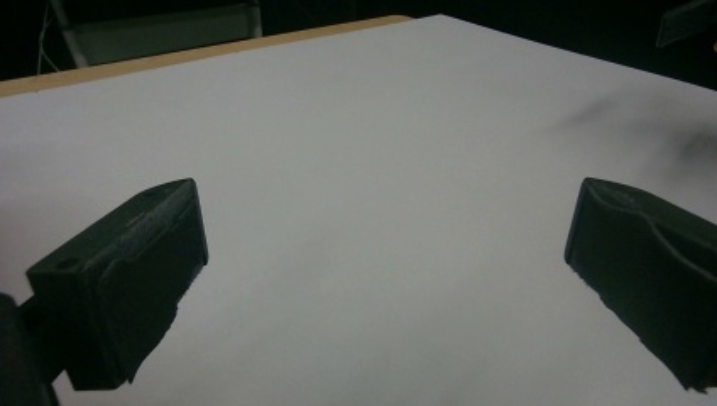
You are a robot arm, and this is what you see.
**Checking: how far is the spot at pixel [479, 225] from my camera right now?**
24.1 cm

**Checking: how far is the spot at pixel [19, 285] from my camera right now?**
18.0 cm

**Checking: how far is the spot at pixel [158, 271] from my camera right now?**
6.8 cm

